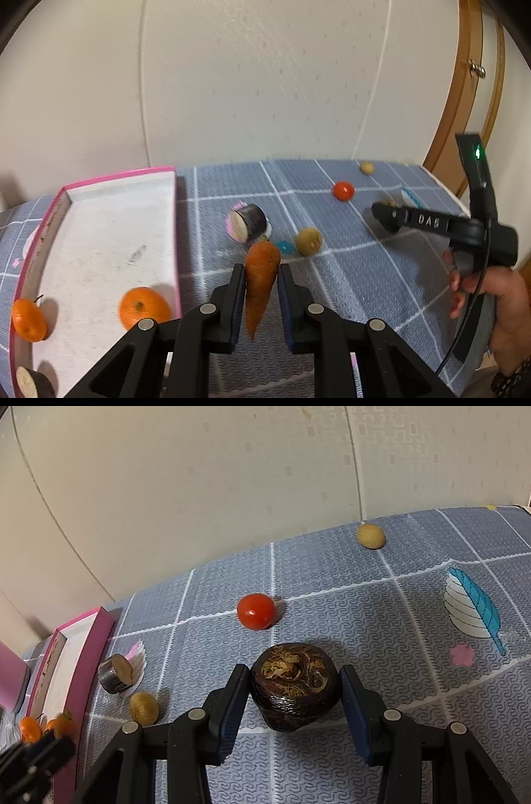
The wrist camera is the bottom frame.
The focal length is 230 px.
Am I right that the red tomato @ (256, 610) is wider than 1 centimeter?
Yes
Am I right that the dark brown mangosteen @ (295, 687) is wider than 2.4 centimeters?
Yes
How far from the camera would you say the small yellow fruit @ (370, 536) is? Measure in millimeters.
197 millimeters
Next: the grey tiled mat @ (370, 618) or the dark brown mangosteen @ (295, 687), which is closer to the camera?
The dark brown mangosteen
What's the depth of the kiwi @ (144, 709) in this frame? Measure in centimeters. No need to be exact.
13 centimeters
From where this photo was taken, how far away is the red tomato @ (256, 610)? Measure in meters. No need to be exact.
0.17 meters
